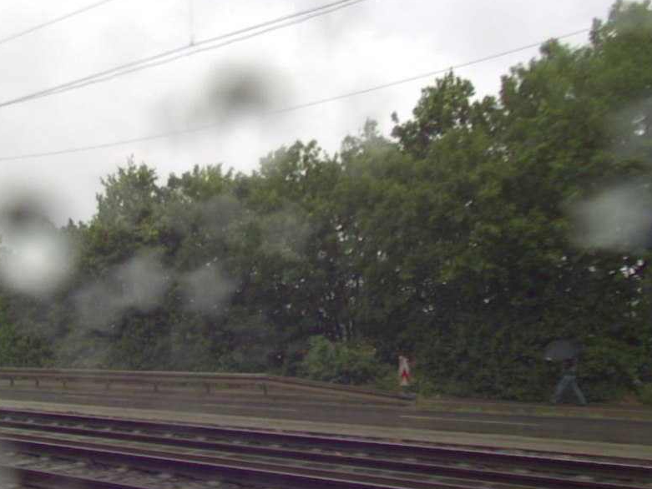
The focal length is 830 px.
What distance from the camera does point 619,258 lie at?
23220mm

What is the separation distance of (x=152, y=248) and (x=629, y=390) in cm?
1691

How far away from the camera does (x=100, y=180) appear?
34981mm

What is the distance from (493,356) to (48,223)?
2095cm

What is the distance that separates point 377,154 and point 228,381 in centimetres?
909

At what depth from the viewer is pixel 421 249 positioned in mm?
25613

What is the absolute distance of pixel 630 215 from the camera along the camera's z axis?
22587mm

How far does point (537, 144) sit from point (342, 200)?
6426 millimetres

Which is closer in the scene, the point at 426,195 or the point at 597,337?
the point at 597,337

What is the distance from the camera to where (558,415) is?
66.4 ft

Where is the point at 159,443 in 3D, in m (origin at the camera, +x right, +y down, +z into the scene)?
(-2.17, 2.55, 10.66)

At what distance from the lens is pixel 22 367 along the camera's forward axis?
109 ft

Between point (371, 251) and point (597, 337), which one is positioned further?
point (371, 251)

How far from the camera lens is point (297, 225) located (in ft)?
96.0

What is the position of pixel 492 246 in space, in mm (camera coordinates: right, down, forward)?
(4455, 101, 24304)

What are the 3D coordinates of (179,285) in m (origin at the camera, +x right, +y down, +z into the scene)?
(-5.34, 1.42, 30.01)

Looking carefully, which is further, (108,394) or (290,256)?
(290,256)

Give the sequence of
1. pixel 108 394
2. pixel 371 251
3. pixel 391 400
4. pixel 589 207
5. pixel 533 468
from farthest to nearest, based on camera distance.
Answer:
1. pixel 371 251
2. pixel 108 394
3. pixel 589 207
4. pixel 391 400
5. pixel 533 468

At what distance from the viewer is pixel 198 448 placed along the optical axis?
10414mm

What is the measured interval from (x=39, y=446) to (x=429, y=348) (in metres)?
17.7

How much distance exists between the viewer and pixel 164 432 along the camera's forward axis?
12.7 meters

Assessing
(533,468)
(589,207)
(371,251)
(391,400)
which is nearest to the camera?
(533,468)

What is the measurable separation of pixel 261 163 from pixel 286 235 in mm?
8500
